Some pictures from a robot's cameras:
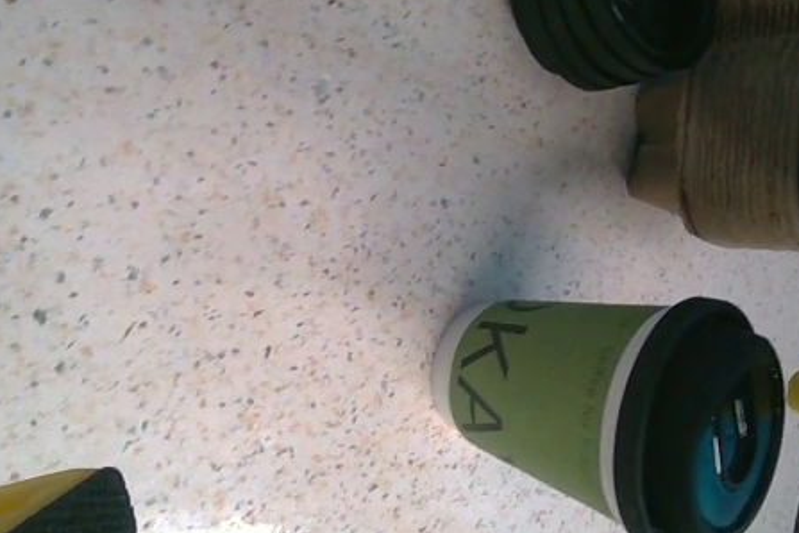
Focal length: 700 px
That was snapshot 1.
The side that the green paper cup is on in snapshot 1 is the right.
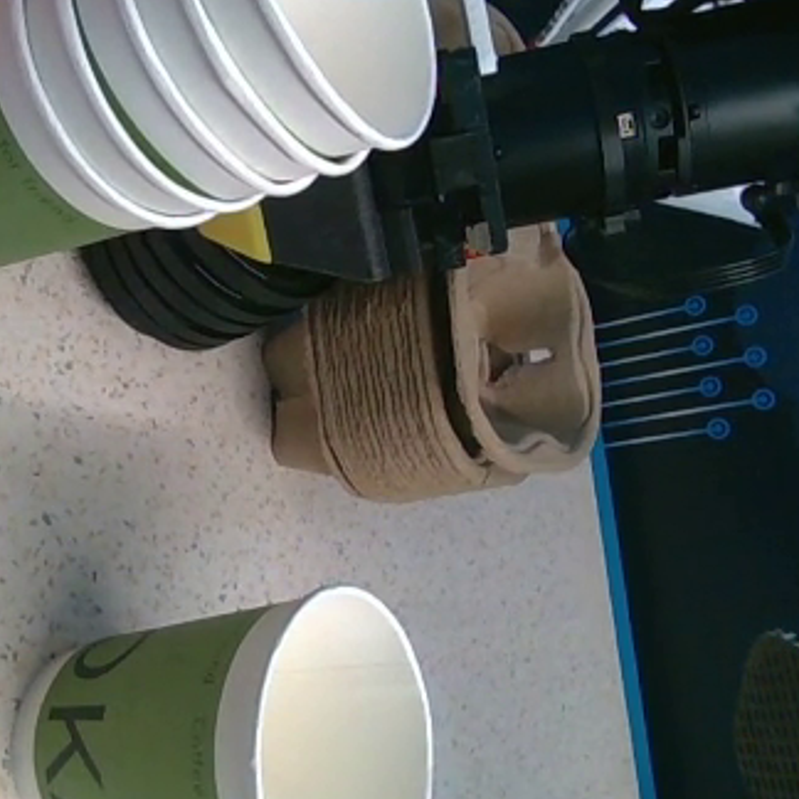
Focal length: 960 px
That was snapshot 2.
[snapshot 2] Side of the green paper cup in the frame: left.
